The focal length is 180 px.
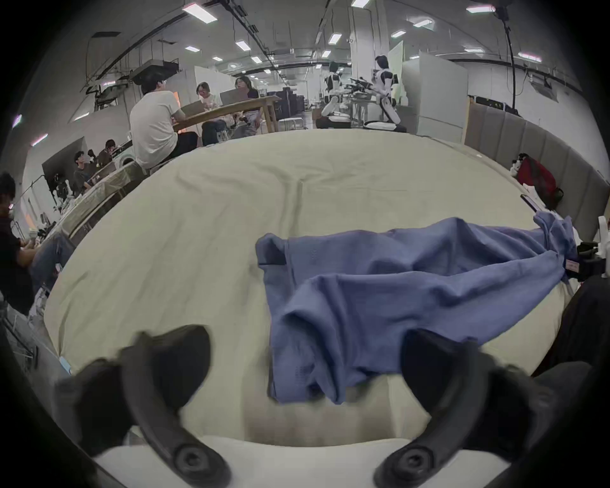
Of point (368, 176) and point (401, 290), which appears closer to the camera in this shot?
point (401, 290)

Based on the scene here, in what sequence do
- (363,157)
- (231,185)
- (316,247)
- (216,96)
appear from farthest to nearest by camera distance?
(216,96)
(363,157)
(231,185)
(316,247)

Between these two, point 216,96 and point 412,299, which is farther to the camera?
point 216,96

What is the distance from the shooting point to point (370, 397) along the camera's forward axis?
0.306 feet

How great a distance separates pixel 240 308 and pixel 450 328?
0.582 ft

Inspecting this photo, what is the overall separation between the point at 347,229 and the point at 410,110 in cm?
369.0

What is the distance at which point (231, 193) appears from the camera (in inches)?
12.62

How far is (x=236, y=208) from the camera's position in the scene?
0.274 metres

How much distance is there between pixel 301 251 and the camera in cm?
14.5

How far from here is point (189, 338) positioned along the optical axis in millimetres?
66

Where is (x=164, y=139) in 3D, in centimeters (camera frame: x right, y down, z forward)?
(-108.1, -80.3, 94.5)

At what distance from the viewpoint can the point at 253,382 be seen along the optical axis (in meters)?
0.103

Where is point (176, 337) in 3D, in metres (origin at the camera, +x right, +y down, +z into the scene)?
(-0.057, 0.042, 0.060)

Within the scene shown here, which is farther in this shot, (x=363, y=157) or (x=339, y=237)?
(x=363, y=157)

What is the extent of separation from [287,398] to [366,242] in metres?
0.132

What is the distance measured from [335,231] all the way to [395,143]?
0.631m

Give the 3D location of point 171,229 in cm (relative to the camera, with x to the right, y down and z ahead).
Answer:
(-23.0, -2.6, 25.5)

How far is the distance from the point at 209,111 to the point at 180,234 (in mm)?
1756

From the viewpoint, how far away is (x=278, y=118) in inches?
245.29

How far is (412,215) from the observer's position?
23.0 cm

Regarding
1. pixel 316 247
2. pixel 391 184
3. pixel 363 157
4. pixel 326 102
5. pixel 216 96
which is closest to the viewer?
pixel 316 247

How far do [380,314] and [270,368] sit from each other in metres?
0.088

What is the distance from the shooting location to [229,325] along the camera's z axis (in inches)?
5.39
